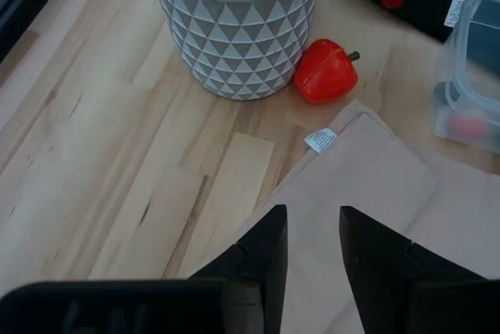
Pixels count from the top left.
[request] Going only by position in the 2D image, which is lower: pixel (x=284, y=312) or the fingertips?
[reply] pixel (x=284, y=312)
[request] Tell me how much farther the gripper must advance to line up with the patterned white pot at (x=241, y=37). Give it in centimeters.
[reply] roughly 15 centimeters
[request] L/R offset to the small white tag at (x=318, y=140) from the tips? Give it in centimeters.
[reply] 2 centimeters to the right
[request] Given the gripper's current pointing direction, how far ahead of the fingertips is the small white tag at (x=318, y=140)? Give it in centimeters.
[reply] roughly 19 centimeters
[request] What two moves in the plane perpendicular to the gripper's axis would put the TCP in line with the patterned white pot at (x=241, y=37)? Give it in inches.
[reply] 2 inches to the left; 3 inches up
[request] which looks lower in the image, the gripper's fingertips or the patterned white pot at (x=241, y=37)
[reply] the gripper's fingertips
